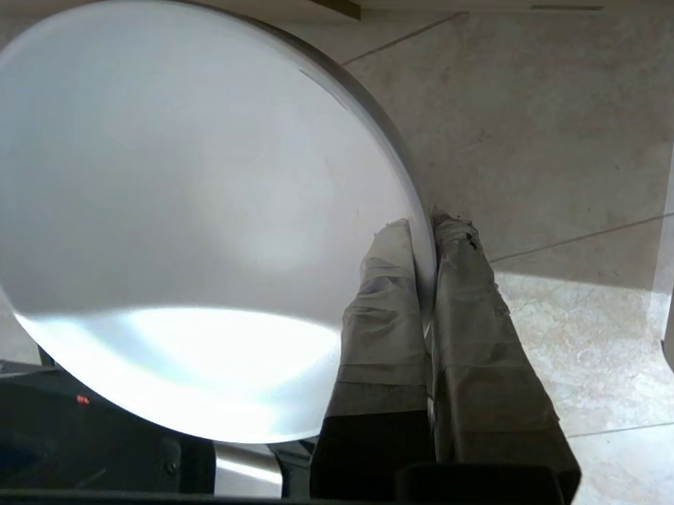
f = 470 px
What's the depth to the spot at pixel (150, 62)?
0.112 meters
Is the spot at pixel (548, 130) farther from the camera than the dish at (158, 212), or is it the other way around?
the spot at pixel (548, 130)
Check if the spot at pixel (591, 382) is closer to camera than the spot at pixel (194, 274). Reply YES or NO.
NO
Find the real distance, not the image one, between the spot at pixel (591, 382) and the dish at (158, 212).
0.736 meters
